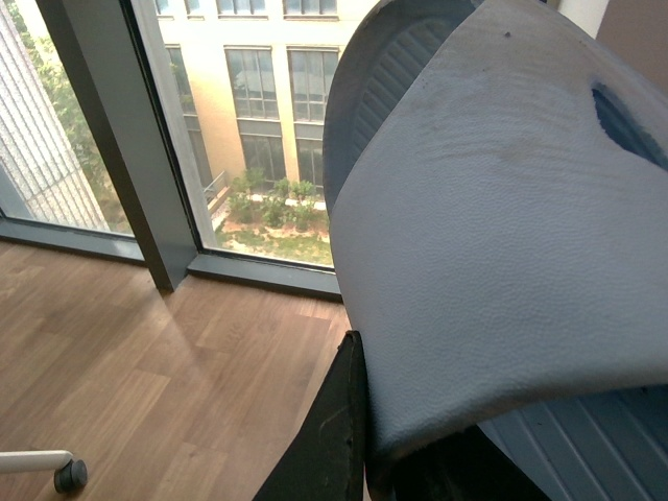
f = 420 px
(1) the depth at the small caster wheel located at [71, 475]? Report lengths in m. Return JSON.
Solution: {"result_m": 0.746}
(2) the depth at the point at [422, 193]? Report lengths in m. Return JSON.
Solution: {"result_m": 0.085}
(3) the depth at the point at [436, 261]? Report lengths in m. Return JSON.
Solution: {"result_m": 0.075}
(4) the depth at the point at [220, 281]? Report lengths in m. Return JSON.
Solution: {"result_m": 1.203}
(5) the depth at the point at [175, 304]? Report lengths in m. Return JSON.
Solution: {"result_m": 1.136}
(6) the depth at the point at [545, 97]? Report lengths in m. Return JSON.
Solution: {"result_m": 0.084}
